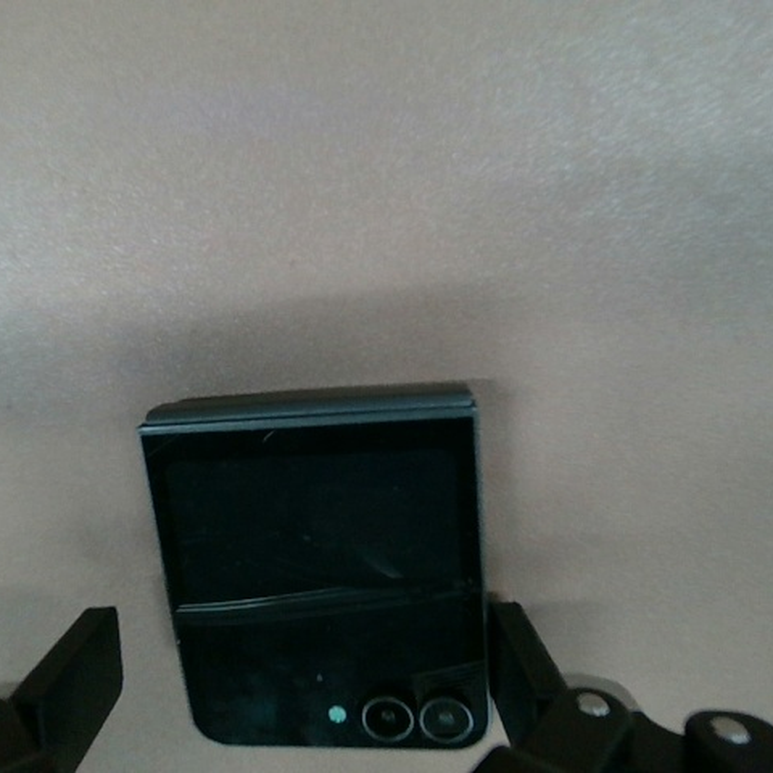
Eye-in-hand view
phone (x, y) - (318, 556)
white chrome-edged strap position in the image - Not visible.
